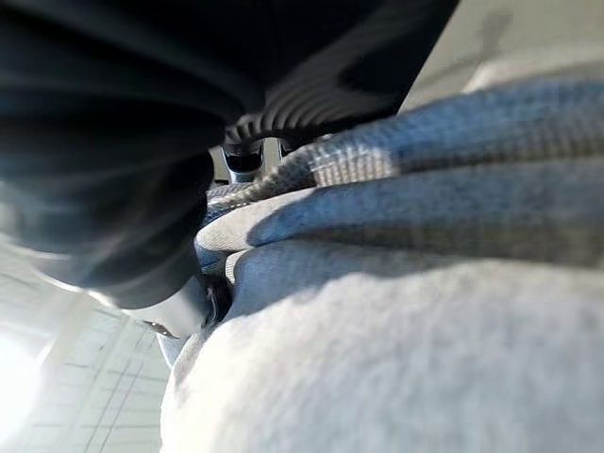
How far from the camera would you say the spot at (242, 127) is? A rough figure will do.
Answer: 8 cm
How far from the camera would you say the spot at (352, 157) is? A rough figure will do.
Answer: 8 cm
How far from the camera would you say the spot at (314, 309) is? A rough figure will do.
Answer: 8 cm
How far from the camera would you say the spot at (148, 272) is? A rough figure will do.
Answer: 7 cm
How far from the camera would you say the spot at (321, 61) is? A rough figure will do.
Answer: 6 cm
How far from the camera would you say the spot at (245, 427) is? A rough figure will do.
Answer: 7 cm
